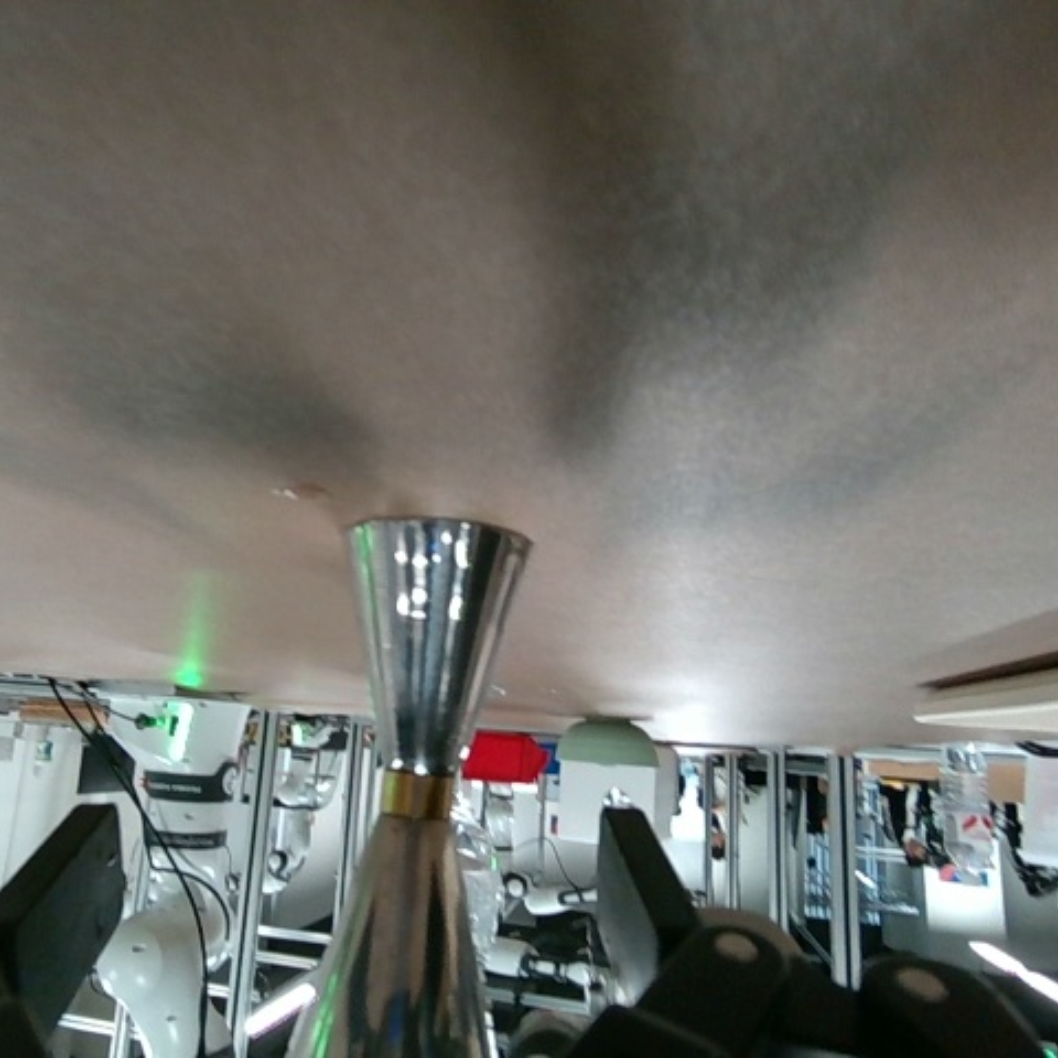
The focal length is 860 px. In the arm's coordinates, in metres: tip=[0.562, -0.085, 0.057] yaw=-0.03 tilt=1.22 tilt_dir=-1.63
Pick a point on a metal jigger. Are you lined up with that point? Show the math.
Metal jigger: at (397, 986)
Going straight down, the gripper lands at: (358, 861)
Error right in the image ≈ 0.009 m
Error up in the image ≈ 0.012 m (as if seen from straight overhead; perspective puts the point's pixel below the landing spot)
Image right, in the arm's axes = (cos(yaw), sin(yaw)) = (cos(-0.03), sin(-0.03)) = (1.000, -0.030)
Image up, in the arm's axes = (-sin(yaw), cos(yaw)) = (0.030, 1.000)
Move = error right * image right + error up * image up = 0.009 * (1.000, -0.030) + 0.012 * (0.030, 1.000) = (0.009, 0.012) m
Target = tip + move = (0.562, -0.085) + (0.009, 0.012) = (0.571, -0.073) m
Distance to move = sqrt(0.009^2 + 0.012^2) = 0.015 m
Lined up (within 0.02 m)? 0.015 < 0.02, so yes
